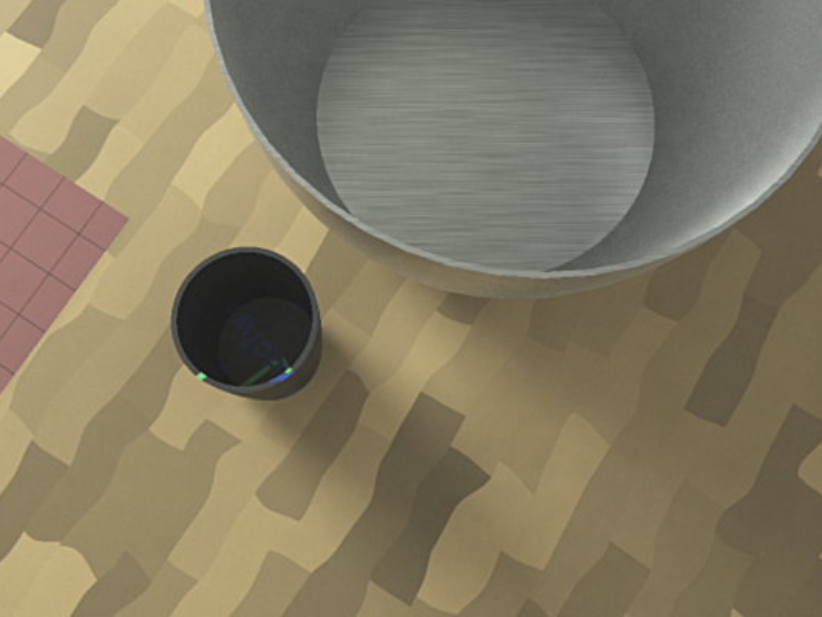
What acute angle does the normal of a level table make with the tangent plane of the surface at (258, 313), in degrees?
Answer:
90
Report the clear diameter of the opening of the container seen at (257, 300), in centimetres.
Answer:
3.9
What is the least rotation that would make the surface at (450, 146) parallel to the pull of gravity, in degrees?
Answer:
90
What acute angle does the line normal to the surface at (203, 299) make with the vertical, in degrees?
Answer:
88
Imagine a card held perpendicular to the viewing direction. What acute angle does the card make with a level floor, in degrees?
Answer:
11
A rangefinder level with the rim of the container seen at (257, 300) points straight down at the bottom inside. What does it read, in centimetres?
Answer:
5.6
